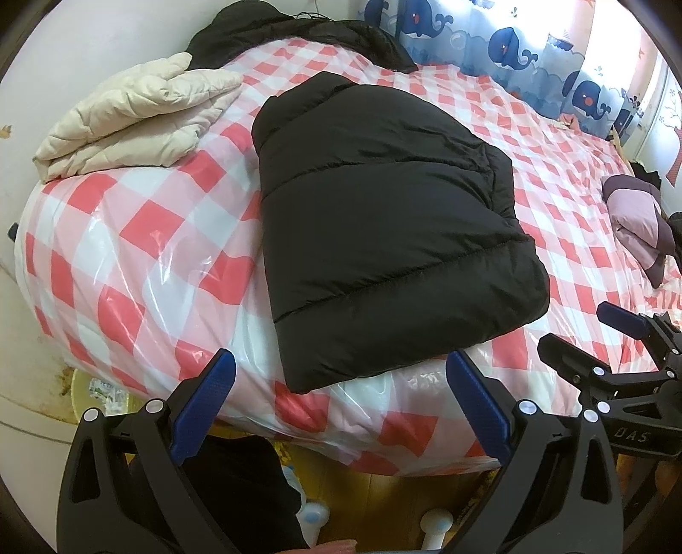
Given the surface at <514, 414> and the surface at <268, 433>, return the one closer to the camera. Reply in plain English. I'd say the surface at <514, 414>.
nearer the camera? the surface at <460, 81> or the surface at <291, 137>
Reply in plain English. Should be the surface at <291, 137>.
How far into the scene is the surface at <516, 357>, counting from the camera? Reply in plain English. The surface at <516, 357> sits about 29 centimetres away.
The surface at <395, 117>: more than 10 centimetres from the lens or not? yes
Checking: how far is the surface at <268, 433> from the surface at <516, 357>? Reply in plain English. They're about 36 centimetres apart.
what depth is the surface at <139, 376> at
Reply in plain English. 25 centimetres or so.
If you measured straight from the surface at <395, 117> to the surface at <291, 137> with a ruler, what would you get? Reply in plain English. Close to 13 centimetres.
